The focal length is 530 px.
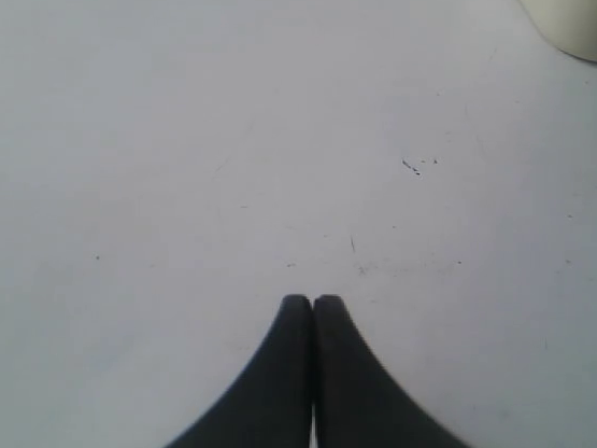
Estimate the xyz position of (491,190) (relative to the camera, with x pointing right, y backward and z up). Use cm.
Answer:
(10.7, -29.4, 1.9)

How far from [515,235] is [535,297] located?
37 millimetres

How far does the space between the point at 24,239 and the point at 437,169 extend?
21.8 cm

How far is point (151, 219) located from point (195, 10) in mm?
211

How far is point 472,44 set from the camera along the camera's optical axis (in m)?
0.39

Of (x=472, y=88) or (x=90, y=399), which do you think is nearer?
(x=90, y=399)

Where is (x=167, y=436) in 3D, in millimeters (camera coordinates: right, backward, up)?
(-49, -204, -78)

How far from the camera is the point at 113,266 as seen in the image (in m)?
0.25

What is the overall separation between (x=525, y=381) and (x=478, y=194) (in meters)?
0.11

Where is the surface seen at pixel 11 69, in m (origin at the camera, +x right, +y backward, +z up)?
(-0.184, -0.341, 0.099)

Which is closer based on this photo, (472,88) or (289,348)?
(289,348)

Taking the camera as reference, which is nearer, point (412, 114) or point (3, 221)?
point (3, 221)

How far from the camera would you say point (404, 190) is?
0.29 meters

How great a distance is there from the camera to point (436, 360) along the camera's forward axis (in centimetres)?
22.7

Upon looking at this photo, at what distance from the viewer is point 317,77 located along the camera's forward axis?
35.5cm

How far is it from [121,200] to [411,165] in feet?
0.53

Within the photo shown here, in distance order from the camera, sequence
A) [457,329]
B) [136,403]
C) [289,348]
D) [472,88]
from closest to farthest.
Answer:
1. [289,348]
2. [136,403]
3. [457,329]
4. [472,88]

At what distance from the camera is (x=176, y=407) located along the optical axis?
209mm

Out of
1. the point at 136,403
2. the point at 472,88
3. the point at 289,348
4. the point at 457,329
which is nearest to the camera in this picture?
the point at 289,348

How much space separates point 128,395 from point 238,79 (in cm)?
21.4

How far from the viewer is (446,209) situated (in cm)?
28.3

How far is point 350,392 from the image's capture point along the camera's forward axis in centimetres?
8.0

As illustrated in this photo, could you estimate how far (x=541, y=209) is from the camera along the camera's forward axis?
0.942 ft
